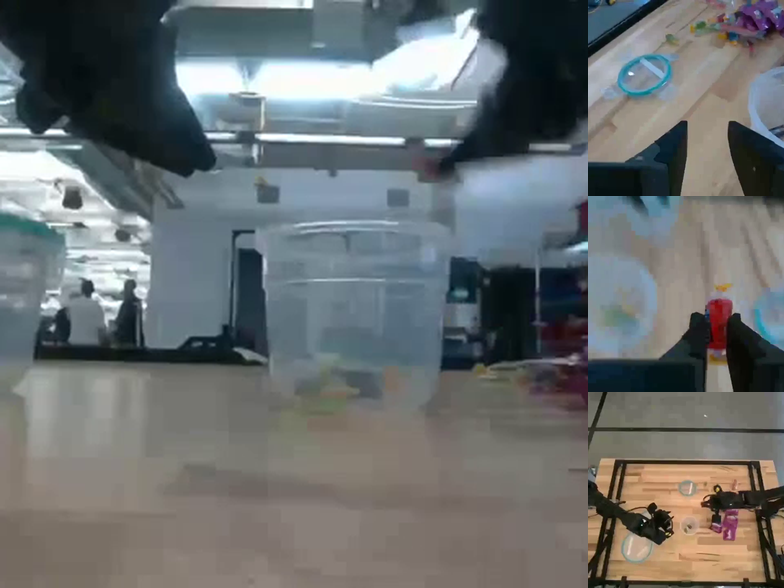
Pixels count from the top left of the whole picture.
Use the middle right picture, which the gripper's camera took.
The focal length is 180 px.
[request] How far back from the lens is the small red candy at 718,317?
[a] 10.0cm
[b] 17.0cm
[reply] a
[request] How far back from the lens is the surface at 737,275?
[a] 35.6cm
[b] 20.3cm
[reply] a
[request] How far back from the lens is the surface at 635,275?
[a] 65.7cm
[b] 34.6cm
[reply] b
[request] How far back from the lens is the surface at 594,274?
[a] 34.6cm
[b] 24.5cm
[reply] a
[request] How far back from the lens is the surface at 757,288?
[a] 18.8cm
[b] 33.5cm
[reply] b
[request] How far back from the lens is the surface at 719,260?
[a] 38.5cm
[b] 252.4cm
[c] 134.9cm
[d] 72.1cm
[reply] a
